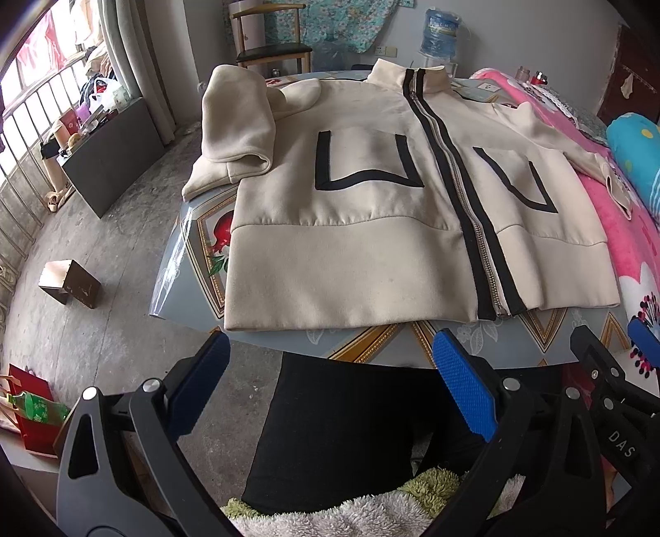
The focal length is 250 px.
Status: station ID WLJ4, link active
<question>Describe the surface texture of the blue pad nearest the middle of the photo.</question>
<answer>It is covered in a fine grid of small raised bumps or dots.</answer>
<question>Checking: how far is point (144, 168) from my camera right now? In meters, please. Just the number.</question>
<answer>1.076</answer>
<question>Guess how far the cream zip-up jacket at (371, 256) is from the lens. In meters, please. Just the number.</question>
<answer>0.192</answer>
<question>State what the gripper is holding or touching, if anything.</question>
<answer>Nothing; the jaws look empty.</answer>
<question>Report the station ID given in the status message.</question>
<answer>WLJ4</answer>
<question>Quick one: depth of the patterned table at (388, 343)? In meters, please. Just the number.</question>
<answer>0.176</answer>
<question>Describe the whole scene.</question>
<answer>A cream jacket with black trim is spread out on a patterned table in a room with a grey floor. Black gripper arms with blue pads reach in from the bottom, and someone in dark clothing is at the near side of the table. Around the room are a wooden chair, a large water bottle, a pink patterned cloth and a barred window with items piled near it.</answer>
